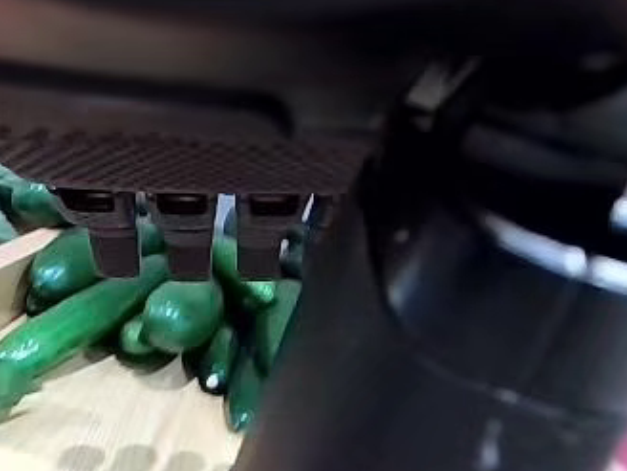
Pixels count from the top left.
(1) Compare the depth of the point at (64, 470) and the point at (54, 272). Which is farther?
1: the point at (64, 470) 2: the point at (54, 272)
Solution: 2
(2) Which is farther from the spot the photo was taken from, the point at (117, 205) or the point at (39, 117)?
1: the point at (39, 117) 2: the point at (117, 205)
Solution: 2
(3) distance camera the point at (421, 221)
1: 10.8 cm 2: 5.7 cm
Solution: 2
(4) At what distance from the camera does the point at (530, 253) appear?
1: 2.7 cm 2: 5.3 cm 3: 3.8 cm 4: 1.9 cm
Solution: 2
